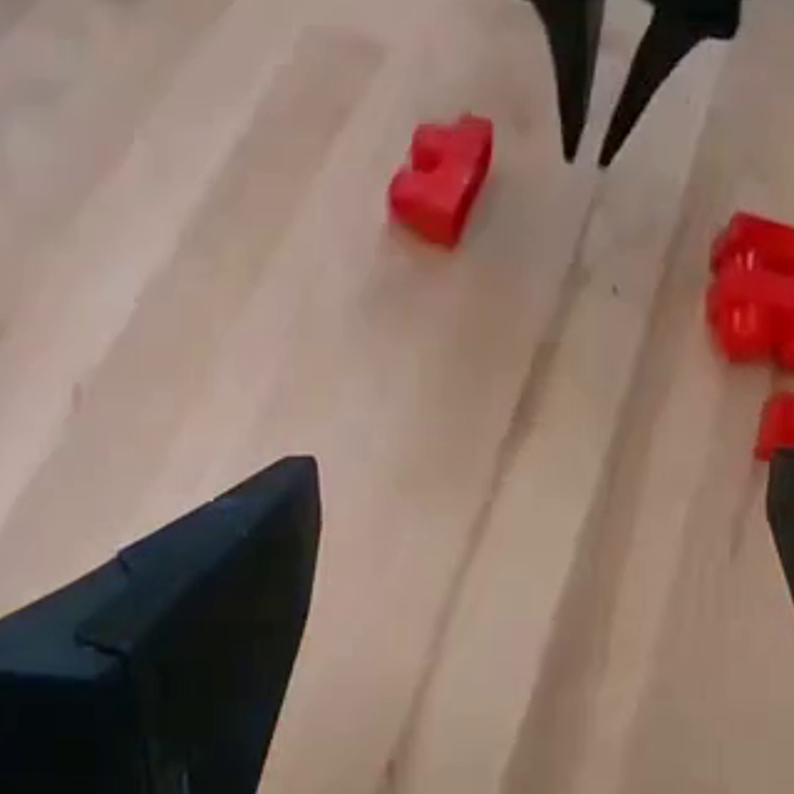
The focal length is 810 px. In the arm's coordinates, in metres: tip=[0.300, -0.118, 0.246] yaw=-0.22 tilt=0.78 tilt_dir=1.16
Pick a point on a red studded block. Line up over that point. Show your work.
Red studded block: pixel (437, 182)
Spot straight below the gripper: (375, 642)
Offset right in the image ≈ 0.020 m
Offset up in the image ≈ 0.213 m
Image right, in the arm's axes = (cos(yaw), sin(yaw)) = (cos(-0.22), sin(-0.22)) = (0.976, -0.218)
Image up, in the arm's axes = (-sin(yaw), cos(yaw)) = (0.218, 0.976)
Move = offset right × image right + offset up × image up = 0.020 × (0.976, -0.218) + 0.213 × (0.218, 0.976) = (0.066, 0.204) m
Goal = tip + move = (0.300, -0.118) + (0.066, 0.204) = (0.366, 0.086) m
Length of the move = √(0.066² + 0.204²) = 0.214 m
Already lined up (within 0.02 m)? 0.214 ≥ 0.02, so no
